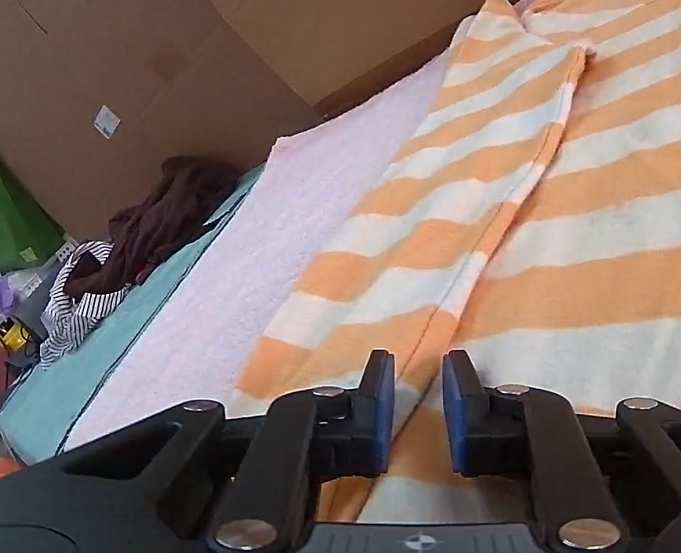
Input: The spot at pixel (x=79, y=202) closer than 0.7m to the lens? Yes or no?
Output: No.
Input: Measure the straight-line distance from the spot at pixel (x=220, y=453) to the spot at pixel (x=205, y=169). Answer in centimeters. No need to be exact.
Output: My estimate is 75cm.
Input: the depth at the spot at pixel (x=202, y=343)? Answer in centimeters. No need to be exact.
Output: Depth: 38cm.
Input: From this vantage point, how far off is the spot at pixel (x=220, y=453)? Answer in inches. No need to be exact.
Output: Roughly 4in from the viewpoint.
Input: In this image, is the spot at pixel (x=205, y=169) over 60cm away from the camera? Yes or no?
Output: Yes.
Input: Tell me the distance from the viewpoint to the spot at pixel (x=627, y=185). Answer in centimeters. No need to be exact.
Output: Looks like 17cm.
